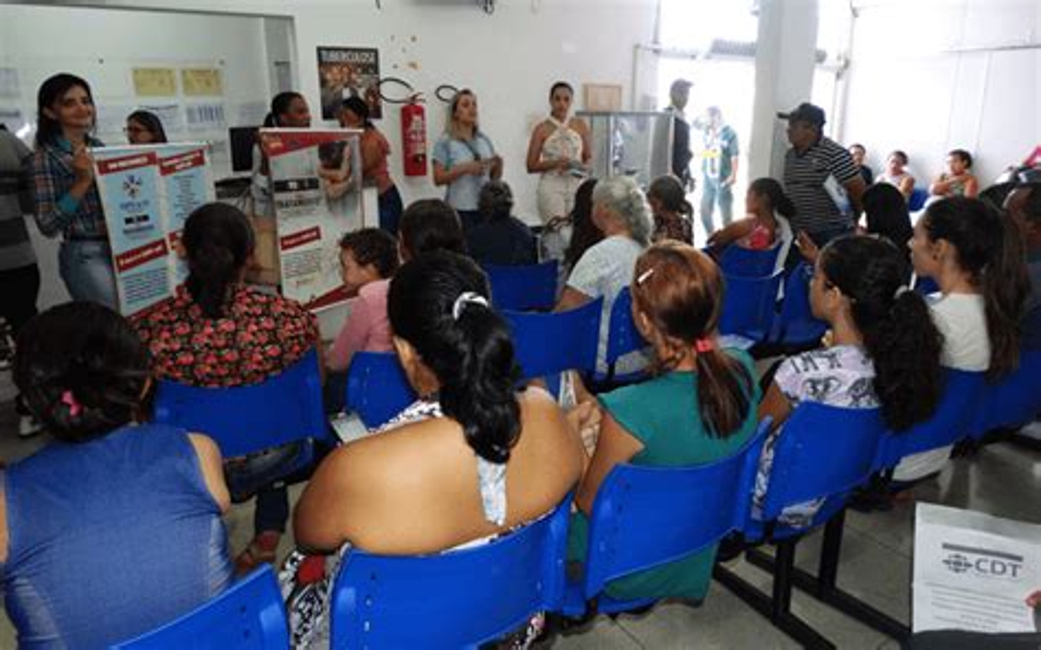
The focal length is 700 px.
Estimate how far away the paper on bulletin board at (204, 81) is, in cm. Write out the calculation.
Endpoints: (181, 81), (222, 81)
Physical span ~ 30.9 cm
Span in the image = 222 - 181 = 41 px
Distance = focal length * physical span / span in the image = 700 * 30.9 / 41 = 527.6 cm
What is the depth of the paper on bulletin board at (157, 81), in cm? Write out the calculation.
Endpoints: (132, 81), (177, 81)
Physical span ~ 31.8 cm
Span in the image = 177 - 132 = 45 px
Distance = focal length * physical span / span in the image = 700 * 31.8 / 45 = 494.7 cm
